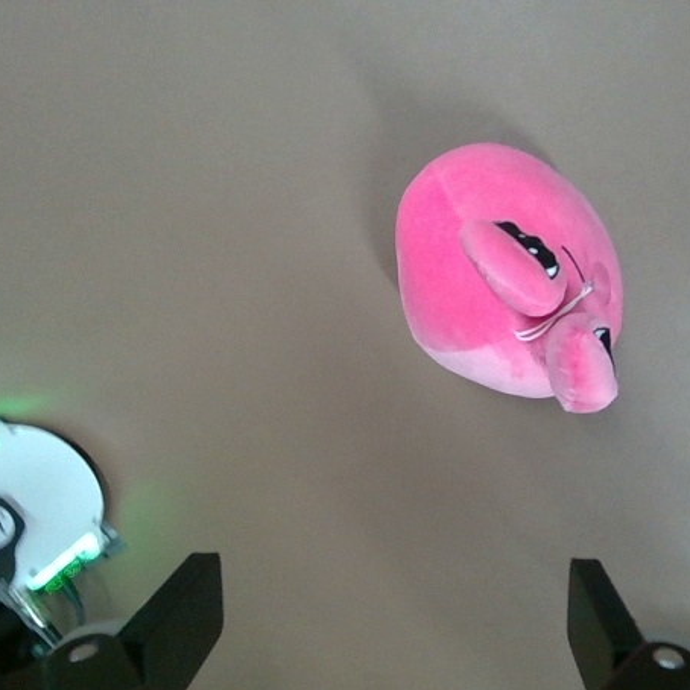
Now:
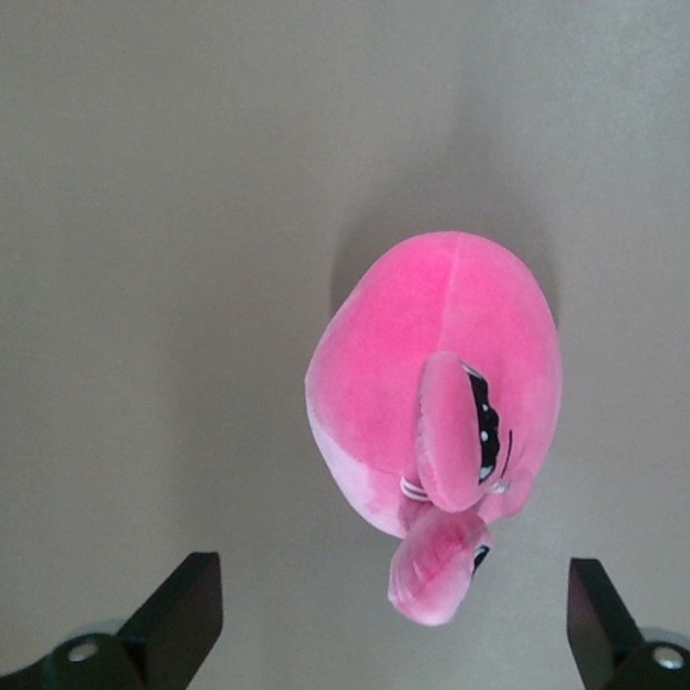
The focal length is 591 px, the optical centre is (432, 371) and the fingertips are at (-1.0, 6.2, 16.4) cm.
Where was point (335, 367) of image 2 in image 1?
[420, 306]
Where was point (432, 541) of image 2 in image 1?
[561, 346]
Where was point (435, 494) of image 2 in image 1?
[526, 304]
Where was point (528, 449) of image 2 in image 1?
[589, 251]
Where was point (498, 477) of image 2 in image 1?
[580, 282]
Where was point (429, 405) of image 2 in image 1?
[478, 255]
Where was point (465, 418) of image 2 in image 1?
[506, 244]
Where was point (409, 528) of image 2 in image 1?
[546, 360]
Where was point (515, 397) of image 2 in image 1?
[546, 220]
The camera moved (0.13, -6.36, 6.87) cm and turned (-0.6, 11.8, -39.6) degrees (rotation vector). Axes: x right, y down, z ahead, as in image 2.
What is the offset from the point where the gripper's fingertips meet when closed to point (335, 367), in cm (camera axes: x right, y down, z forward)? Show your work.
In image 1: (420, 306)
Lens distortion: small
Corrected for the turn = (420, 306) rotated by (0.6, -11.8, 39.6) degrees = (353, 265)
Disparity in y = 265 - 367 = -102 px
Pixels from centre = 265 - 371 = -106 px
Depth = (focal length * move down - pixels from centre * move ahead) / disparity = (591 * (-6.36) - (-106) * 6.87) / (-102) = (-3758.76 - (-728.22)) / (-102) = -3030.54 / (-102) = 29.7 cm
Right of the camera = (x - centre x) * depth / focal length = (335 - 432) * 29.7 / 591 = -4.9 cm
Down from the camera = (y - centre y) * depth / focal length = (367 - 371) * 29.7 / 591 = -0.2 cm
From the fingertips = (right, down, depth) - fingertips = (-4.9, -0.2, 29.7) - (-1.0, 6.2, 16.4) = (-3.9, -6.4, 13.3) cm
Between the fingers? no
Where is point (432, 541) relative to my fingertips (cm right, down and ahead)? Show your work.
In image 1: (561, 346)
Lens distortion: small
Corrected for the turn = (561, 346) rotated by (0.6, -11.8, 39.6) degrees = (435, 387)
Disparity in y = 387 - 541 = -154 px
Pixels from centre = 387 - 371 = 16 px
Depth = (focal length * move down - pixels from centre * move ahead) / disparity = (591 * (-6.36) - 16 * 6.87) / (-154) = (-3758.76 - 109.92) / (-154) = -3868.68 / (-154) = 25.1 cm
Right of the camera = (x - centre x) * depth / focal length = (432 - 432) * 25.1 / 591 = 0.0 cm
Down from the camera = (y - centre y) * depth / focal length = (541 - 371) * 25.1 / 591 = 7.2 cm
From the fingertips = (right, down, depth) - fingertips = (0.0, 7.2, 25.1) - (-1.0, 6.2, 16.4) = (1.0, 1.0, 8.7) cm
Between the fingers? no
